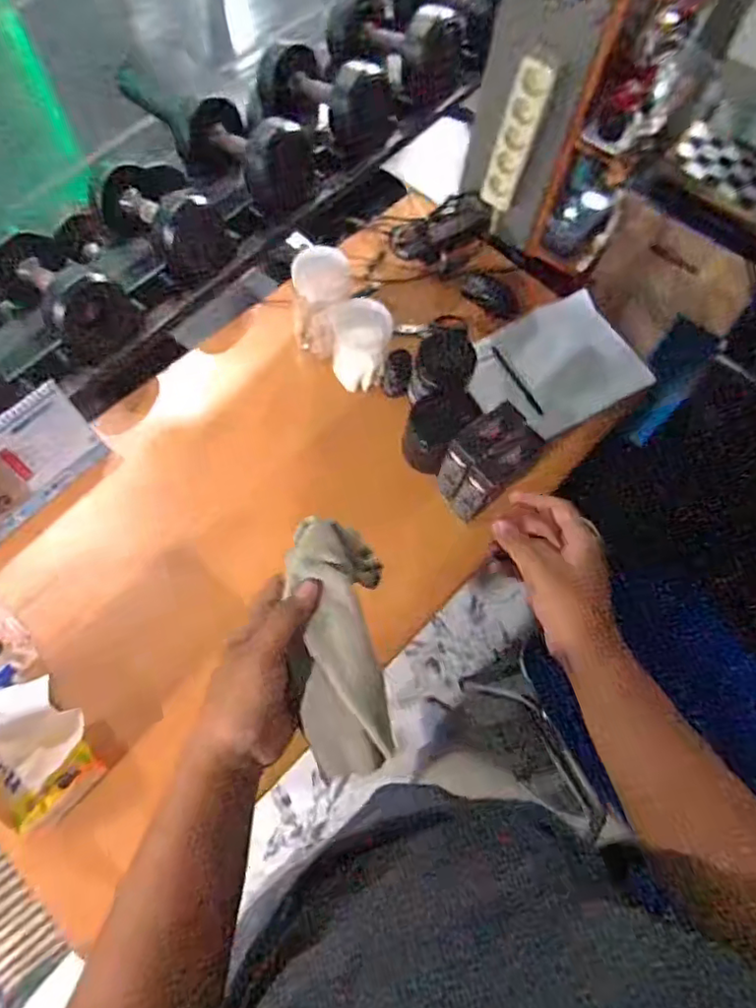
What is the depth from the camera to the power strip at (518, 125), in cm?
103.9
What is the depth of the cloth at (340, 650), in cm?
44.1
